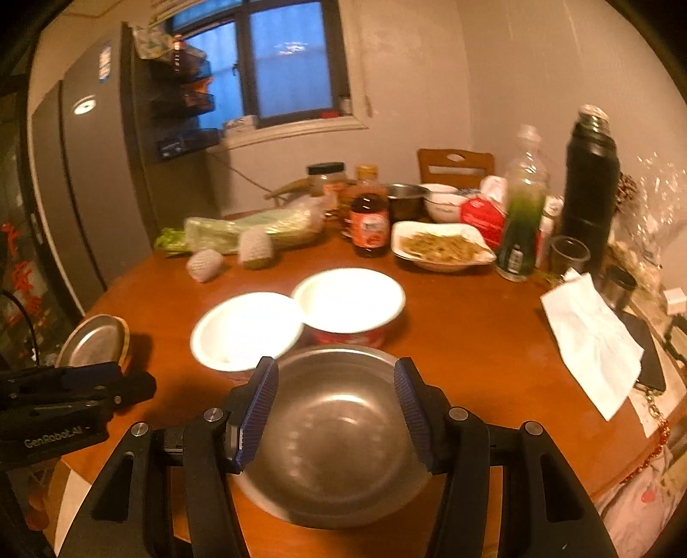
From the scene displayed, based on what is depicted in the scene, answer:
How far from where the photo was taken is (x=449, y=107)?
1102 mm

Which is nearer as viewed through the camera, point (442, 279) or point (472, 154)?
point (442, 279)

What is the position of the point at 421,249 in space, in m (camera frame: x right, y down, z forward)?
(0.134, -0.071, 0.414)

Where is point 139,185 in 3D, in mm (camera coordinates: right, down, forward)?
(-773, -420, 749)

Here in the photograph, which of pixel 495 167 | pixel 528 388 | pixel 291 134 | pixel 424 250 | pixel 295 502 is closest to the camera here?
pixel 295 502

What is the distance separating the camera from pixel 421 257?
394mm

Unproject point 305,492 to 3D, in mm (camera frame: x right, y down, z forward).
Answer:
(-24, 141, 149)

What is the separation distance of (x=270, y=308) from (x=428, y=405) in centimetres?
20.5

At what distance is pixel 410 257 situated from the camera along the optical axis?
361 mm

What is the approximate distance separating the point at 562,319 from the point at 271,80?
1691mm

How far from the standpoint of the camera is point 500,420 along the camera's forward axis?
0.177 m

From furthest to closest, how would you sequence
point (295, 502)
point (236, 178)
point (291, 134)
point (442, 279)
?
1. point (236, 178)
2. point (291, 134)
3. point (442, 279)
4. point (295, 502)

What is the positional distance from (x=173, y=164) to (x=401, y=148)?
46.47 inches

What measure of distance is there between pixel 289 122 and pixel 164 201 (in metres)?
0.796

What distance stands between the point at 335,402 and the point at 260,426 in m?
0.138

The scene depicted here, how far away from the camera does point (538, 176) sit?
25.0 cm

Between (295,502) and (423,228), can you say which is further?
(423,228)

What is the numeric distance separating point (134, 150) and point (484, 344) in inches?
47.07

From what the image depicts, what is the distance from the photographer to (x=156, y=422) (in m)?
0.197

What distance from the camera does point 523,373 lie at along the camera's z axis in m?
0.212

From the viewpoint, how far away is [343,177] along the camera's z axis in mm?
592

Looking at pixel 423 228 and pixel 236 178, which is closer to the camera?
pixel 423 228

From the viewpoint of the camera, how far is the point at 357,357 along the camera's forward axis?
210 mm
